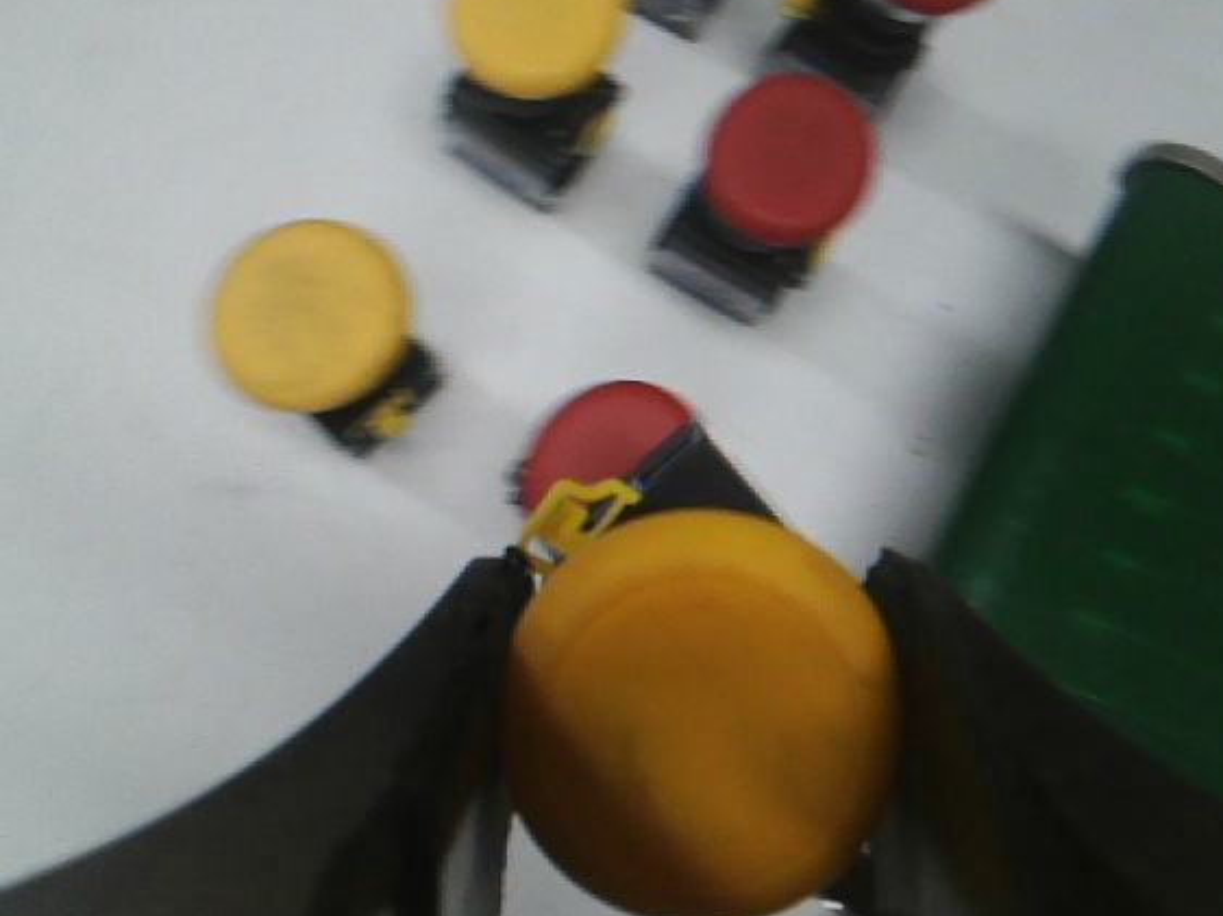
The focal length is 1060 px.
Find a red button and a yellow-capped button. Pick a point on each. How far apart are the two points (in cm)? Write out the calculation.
Red button: pixel (791, 153), depth ≈ 22.5 cm
Yellow-capped button: pixel (703, 710), depth ≈ 10.1 cm
Difference across the image ≈ 8.2 cm
Depth difference = 22.5 - 10.1 = 12.4 cm
Total distance = √(difference across the image² + depth difference²) = √(8.2² + 12.4²) = 14.9 cm
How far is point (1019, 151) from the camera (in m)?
0.318
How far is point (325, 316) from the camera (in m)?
0.205
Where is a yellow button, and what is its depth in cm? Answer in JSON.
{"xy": [538, 1], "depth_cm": 22.3}
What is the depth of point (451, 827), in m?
0.087
